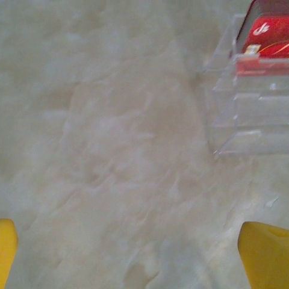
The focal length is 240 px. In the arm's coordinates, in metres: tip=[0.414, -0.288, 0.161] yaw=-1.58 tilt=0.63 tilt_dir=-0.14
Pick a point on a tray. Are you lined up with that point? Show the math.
Tray: at (262, 120)
Spot straight below the gripper: (112, 205)
Error right in the image ≈ 0.161 m
Error up in the image ≈ 0.090 m
Image right, in the arm's axes = (cos(yaw), sin(yaw)) = (cos(-1.58), sin(-1.58)) = (-0.009, -1.000)
Image up, in the arm's axes = (-sin(yaw), cos(yaw)) = (1.000, -0.009)
Move = error right × image right + error up × image up = 0.161 × (-0.009, -1.000) + 0.090 × (1.000, -0.009) = (0.089, -0.162) m
New position = tip + move = (0.414, -0.288) + (0.089, -0.162) = (0.503, -0.450) m
Length of the move = √(0.089² + (-0.162)²) = 0.185 m
Lined up (within 0.02 m)? 0.185 ≥ 0.02, so no
